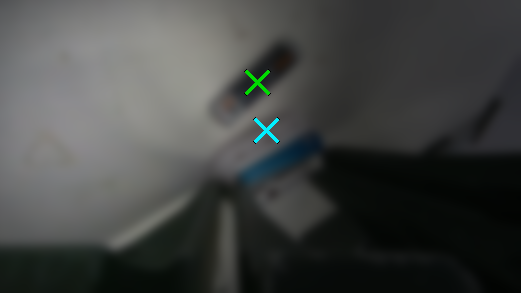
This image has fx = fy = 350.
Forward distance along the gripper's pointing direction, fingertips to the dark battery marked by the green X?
2.0 cm
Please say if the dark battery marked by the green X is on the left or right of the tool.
Right
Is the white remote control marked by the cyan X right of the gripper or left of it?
Right
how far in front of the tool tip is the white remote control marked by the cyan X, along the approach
2.3 cm
